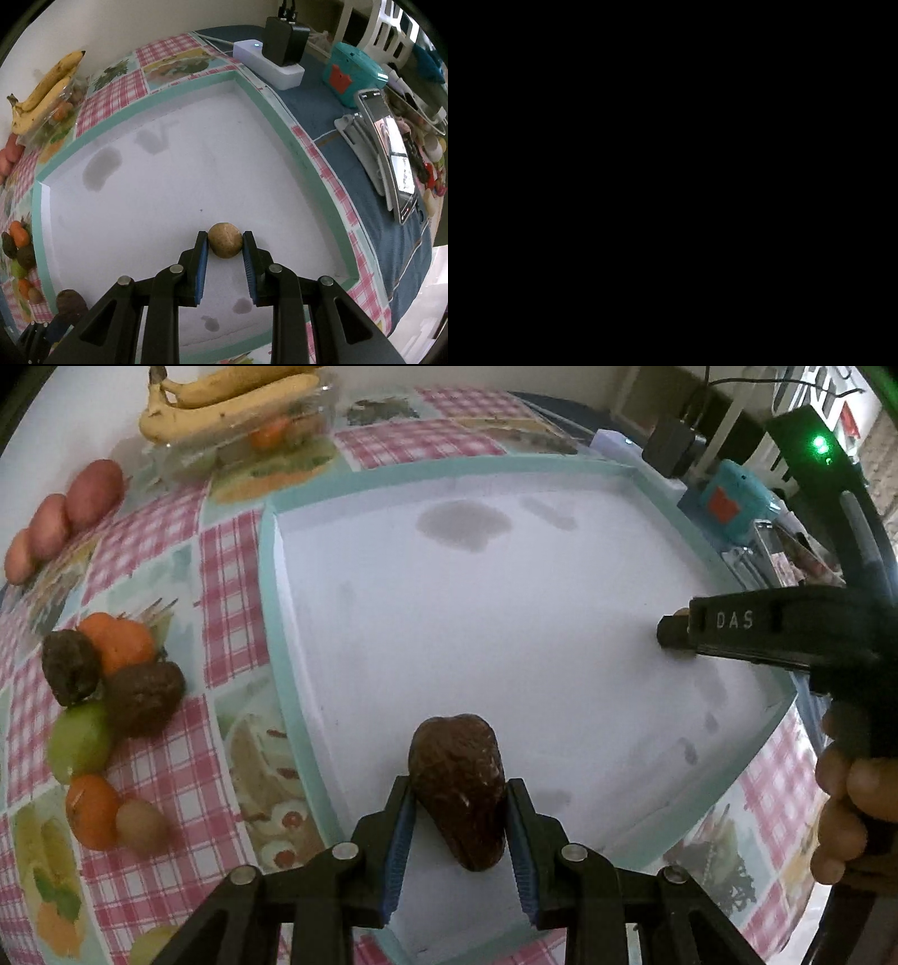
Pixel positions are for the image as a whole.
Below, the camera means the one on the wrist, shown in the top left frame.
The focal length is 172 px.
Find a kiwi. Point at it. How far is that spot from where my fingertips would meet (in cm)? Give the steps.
Where the fingertips would meet: pixel (224, 239), depth ≈ 12.9 cm
Kiwi: pixel (224, 243), depth ≈ 10.7 cm
Ahead = object depth - fingertip depth = 10.7 - 12.9 = -2.2 cm
Right of the fingertips ≈ 0.0 cm
Down from the fingertips ≈ -0.4 cm
Total distance = sqrt(ahead^2 + right^2 + down^2) = sqrt((-2.2)^2 + 0.0^2 + (-0.4)^2) = 2.2 cm
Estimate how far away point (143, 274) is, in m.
0.120
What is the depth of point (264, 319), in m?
0.108
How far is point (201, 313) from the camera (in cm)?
11.1
